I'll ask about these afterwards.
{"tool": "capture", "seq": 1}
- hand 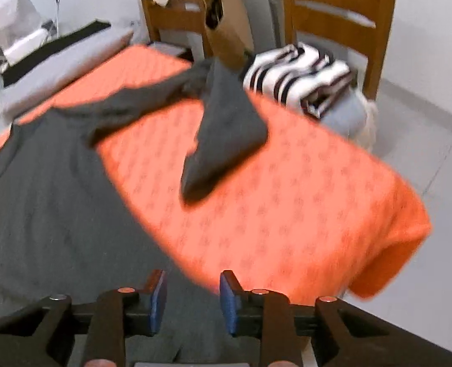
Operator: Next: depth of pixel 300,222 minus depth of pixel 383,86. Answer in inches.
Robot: -49.4 inches
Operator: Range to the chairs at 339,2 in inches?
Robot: 30.3 inches
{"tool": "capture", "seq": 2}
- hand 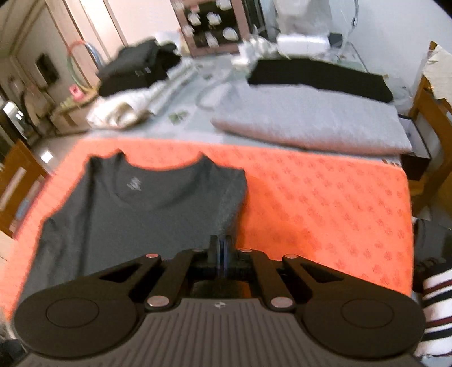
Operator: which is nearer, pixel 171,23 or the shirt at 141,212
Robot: the shirt at 141,212
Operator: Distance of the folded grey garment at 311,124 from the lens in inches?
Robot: 10.6 inches
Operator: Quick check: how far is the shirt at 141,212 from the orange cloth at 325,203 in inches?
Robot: 10.0 inches
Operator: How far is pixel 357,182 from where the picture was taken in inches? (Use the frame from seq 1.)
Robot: 10.7 inches
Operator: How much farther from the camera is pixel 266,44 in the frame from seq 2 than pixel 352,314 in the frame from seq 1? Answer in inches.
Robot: 15.5 inches
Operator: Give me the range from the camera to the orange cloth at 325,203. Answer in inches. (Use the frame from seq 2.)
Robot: 9.2 inches
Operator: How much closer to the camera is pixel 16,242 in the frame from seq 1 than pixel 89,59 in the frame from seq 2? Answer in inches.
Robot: 68.8 inches
